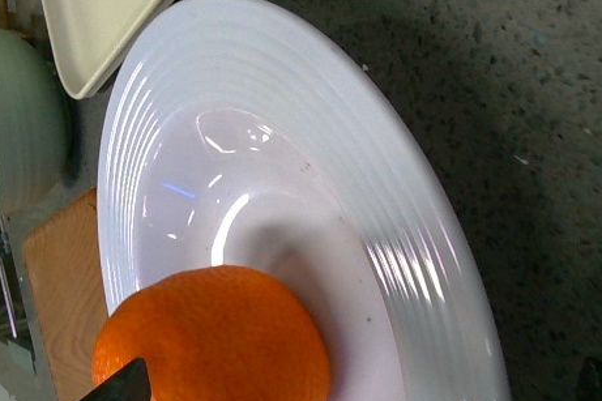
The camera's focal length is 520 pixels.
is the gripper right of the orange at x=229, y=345 yep
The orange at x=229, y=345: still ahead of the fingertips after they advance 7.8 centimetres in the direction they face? nope
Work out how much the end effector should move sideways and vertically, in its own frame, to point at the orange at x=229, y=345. left 3.2 centimetres, down 2.9 centimetres
